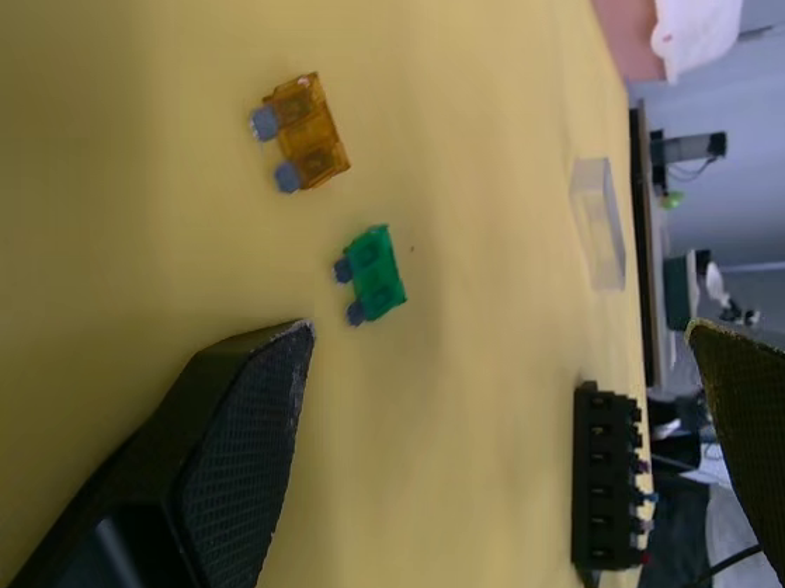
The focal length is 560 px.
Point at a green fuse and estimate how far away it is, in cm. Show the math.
Pixel: (367, 263)
Edge pixels: (356, 237), (379, 317)
Apparent size = √((379 - 356)² + (317 - 237)²) = 83 px
Physical size ≈ 1.8 cm
Distance = focal length × physical size / apparent size = 560 × 1.8 / 83 = 12.1 cm
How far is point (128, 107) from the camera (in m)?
0.077
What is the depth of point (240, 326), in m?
0.088
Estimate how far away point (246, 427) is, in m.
0.071
